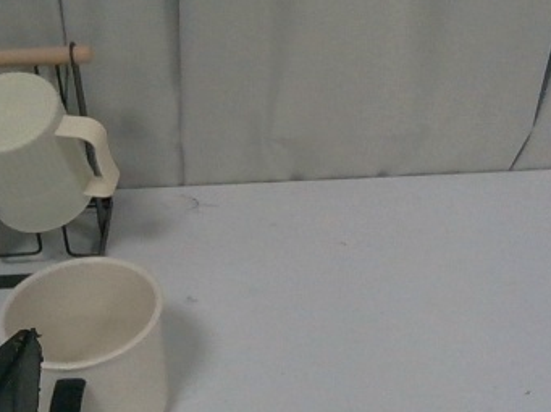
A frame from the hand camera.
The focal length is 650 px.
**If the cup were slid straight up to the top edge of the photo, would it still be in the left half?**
yes

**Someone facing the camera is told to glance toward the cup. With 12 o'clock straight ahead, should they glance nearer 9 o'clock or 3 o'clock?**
3 o'clock

